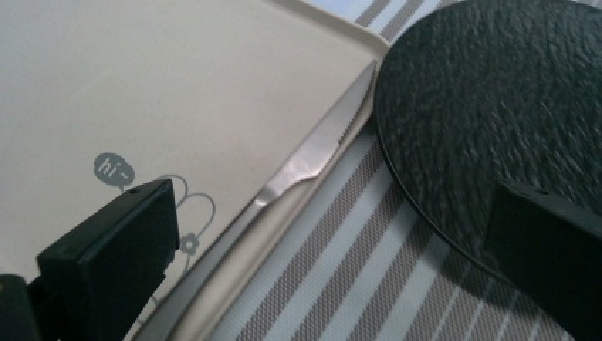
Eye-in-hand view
How far from the knife at pixel 313,151 is the plate at pixel 489,107, in inches? Number only.
4.6

Judging from the image, how far is pixel 118,210 from pixel 367,182, in inches? Number only.
5.7

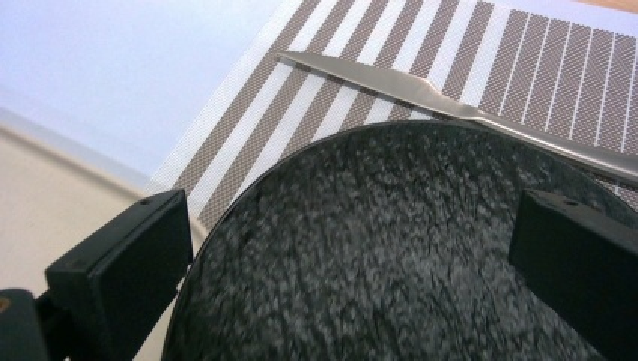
How far from pixel 530,44 is pixel 489,233, in inches? Number only.
5.5

Judging from the image, how far is pixel 121,253 from the plate at pixel 399,220, in inches? Number only.
4.6

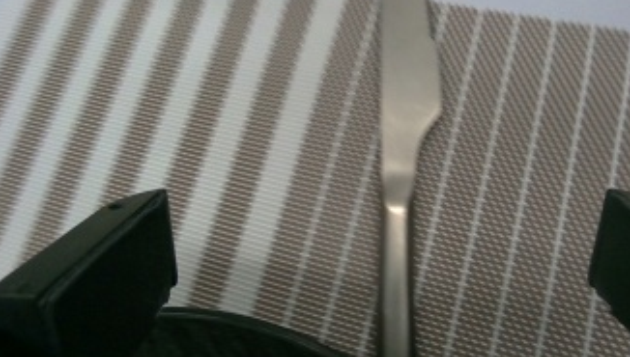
How far from pixel 45,178 is the knife at pixel 406,139, in inches? Number only.
5.4

Judging from the image, how far is pixel 470,126 from pixel 339,176, in inches? Number only.
1.9

